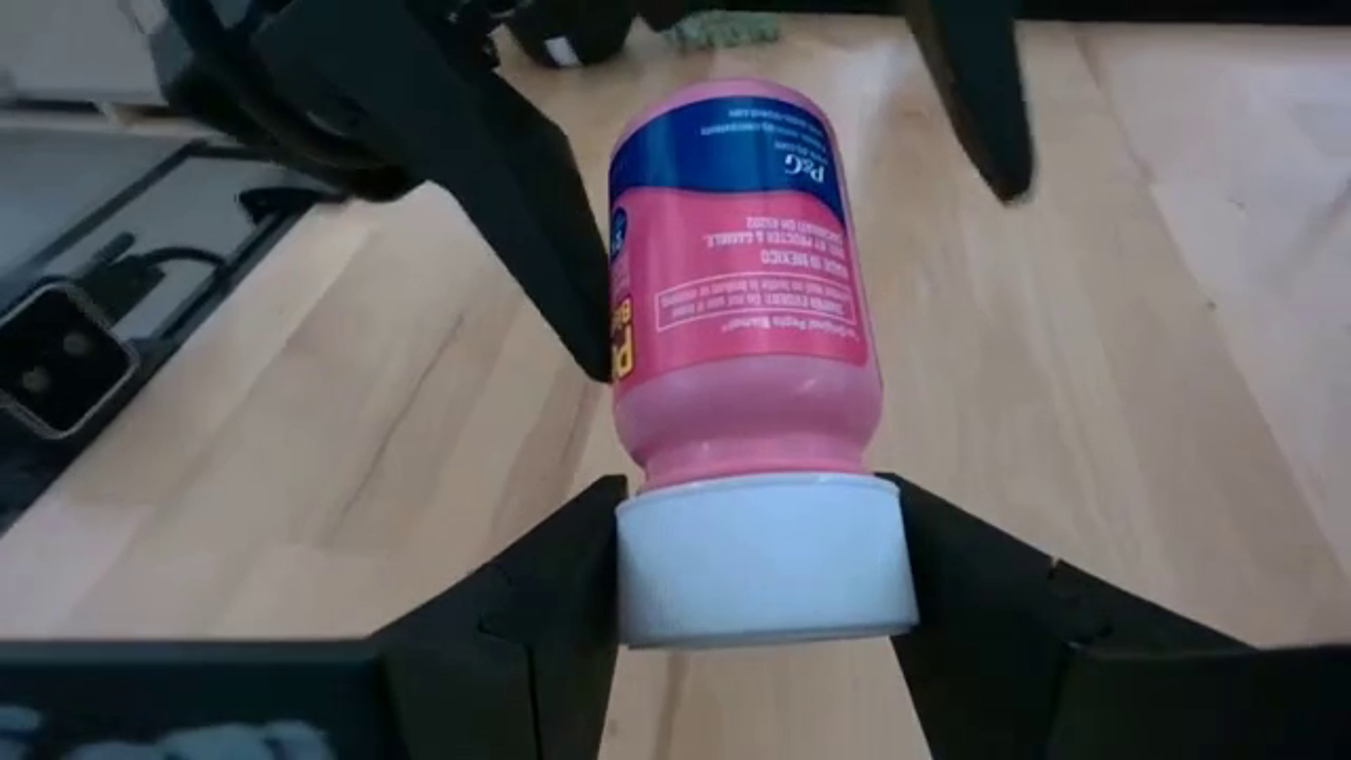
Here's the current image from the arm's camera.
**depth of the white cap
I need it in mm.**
73 millimeters

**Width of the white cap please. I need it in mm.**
18 millimeters

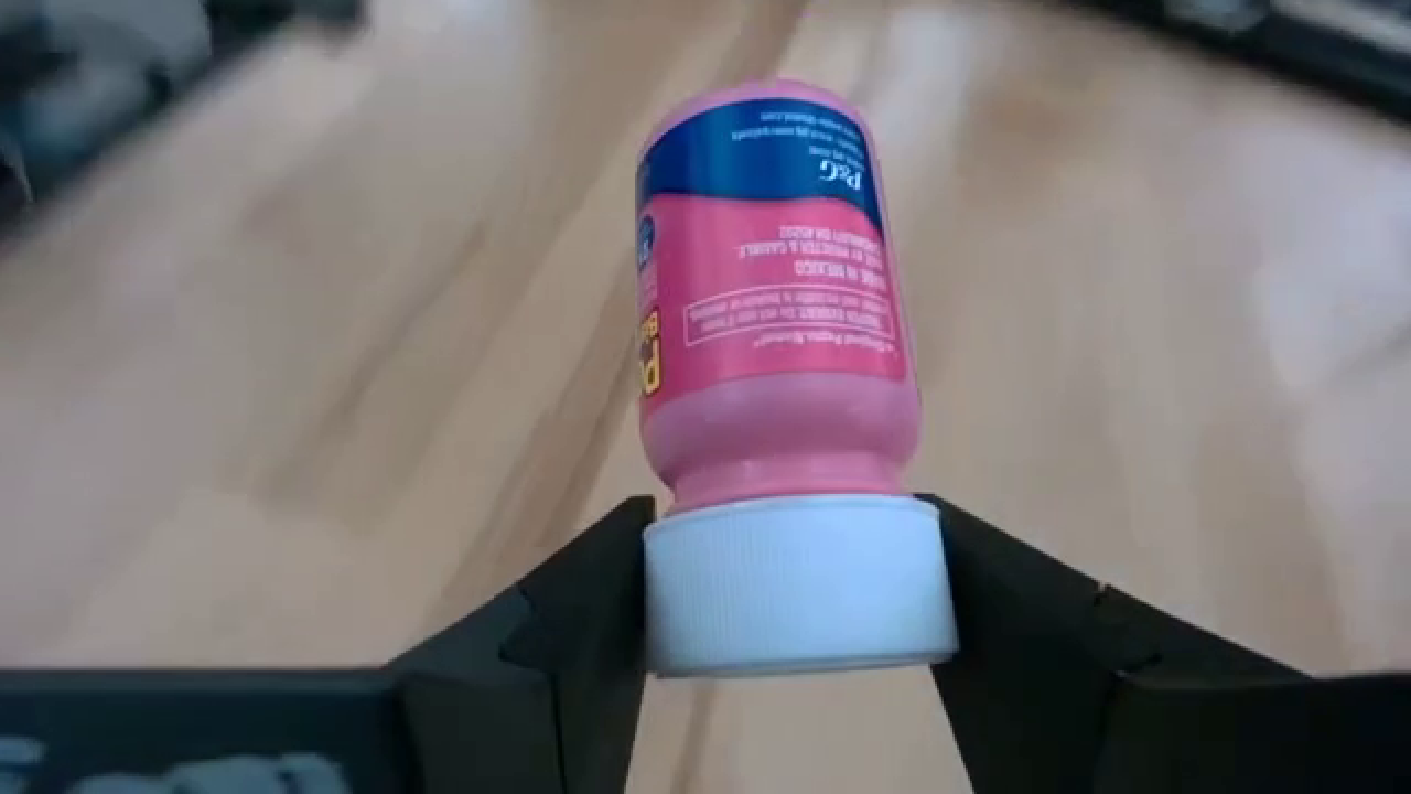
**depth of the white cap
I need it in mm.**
73 millimeters

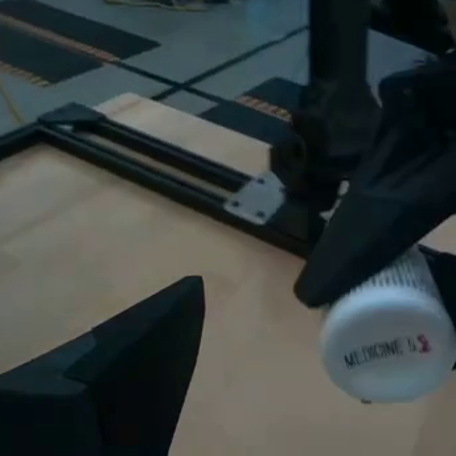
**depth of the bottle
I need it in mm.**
108 millimeters

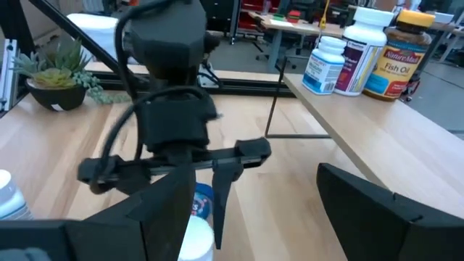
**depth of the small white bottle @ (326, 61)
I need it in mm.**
356 millimeters

